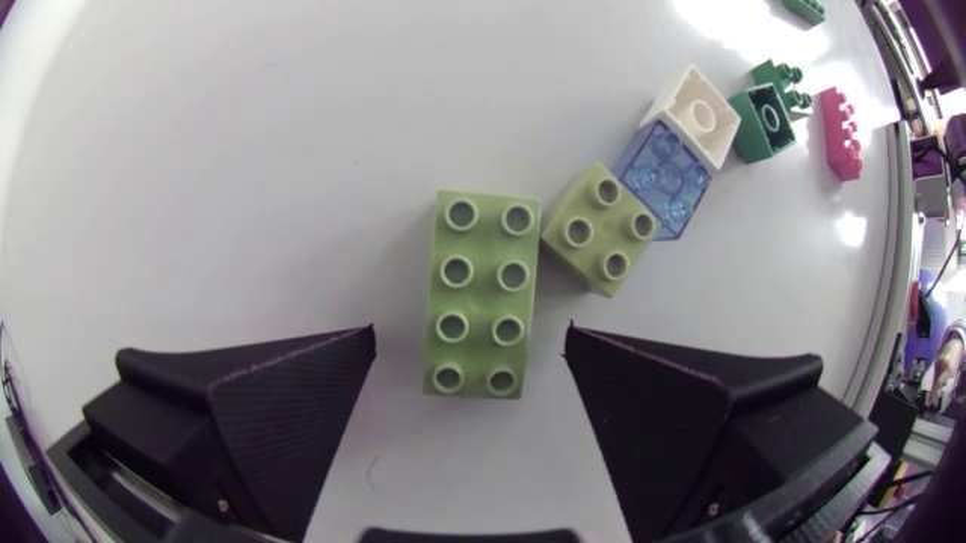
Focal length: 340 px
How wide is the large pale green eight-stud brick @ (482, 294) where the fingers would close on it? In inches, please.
My estimate is 1.2 inches.
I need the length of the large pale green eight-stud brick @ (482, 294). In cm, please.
About 6.1 centimeters.
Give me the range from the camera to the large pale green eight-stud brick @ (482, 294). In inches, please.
The camera is 3.8 inches from the large pale green eight-stud brick @ (482, 294).
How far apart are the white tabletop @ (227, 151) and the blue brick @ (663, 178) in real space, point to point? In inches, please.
I'd say 6.7 inches.
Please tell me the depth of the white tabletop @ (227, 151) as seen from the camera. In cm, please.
About 11.6 centimeters from the camera.
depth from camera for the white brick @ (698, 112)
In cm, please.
Maybe 10.2 centimeters.
